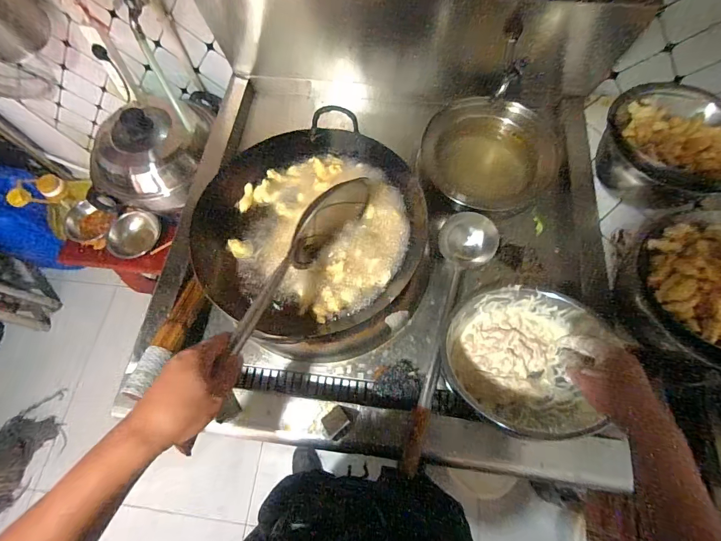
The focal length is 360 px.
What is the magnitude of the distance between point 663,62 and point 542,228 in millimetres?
508

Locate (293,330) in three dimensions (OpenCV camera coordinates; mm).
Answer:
(-115, 103, 617)

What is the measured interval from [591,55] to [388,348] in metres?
0.867

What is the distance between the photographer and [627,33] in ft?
2.639

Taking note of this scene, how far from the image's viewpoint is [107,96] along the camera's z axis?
1.172m

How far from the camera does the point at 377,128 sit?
3.287ft

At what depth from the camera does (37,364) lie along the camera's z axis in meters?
1.473

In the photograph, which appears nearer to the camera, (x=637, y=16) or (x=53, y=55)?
(x=637, y=16)

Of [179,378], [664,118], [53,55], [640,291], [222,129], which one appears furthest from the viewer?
[53,55]

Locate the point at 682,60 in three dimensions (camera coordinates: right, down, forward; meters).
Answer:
(0.757, -0.493, 0.839)

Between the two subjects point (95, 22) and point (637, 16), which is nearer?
point (637, 16)

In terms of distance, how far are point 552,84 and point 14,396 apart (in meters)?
2.139

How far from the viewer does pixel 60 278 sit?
61.28 inches

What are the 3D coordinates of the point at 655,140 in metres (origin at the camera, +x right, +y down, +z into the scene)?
(0.586, -0.258, 0.709)

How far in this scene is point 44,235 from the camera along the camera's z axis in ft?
4.862

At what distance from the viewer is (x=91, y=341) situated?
60.92 inches

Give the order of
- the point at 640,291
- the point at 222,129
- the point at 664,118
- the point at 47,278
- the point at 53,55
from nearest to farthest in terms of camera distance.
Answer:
the point at 640,291 < the point at 664,118 < the point at 222,129 < the point at 53,55 < the point at 47,278

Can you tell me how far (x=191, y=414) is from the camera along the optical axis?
352 mm

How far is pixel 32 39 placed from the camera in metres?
1.012

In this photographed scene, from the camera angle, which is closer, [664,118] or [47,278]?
[664,118]

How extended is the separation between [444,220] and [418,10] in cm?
48.8

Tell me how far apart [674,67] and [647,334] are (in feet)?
2.247

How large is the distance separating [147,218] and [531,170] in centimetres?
112.0
